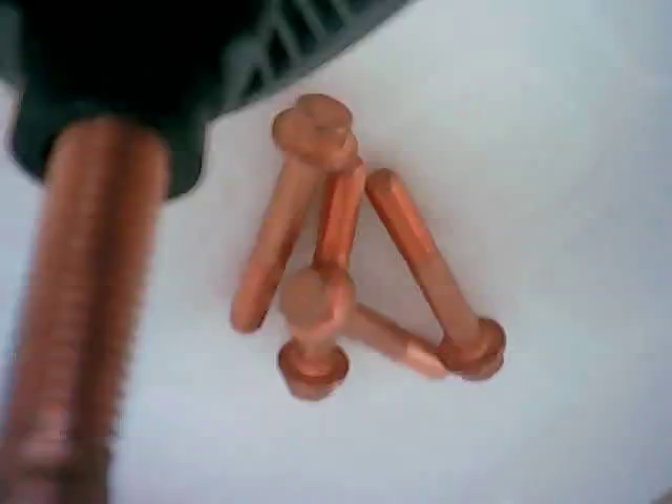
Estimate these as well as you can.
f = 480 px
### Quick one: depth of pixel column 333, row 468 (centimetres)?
The depth is 15.9 cm.

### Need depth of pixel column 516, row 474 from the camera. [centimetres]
18.0 cm.

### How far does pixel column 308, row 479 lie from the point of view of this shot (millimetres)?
163 mm.

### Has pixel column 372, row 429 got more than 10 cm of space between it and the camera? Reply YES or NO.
YES

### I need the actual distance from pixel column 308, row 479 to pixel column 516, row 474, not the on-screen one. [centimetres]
Estimated: 7.9 cm.

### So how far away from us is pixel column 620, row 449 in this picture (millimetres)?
About 182 mm from the camera.

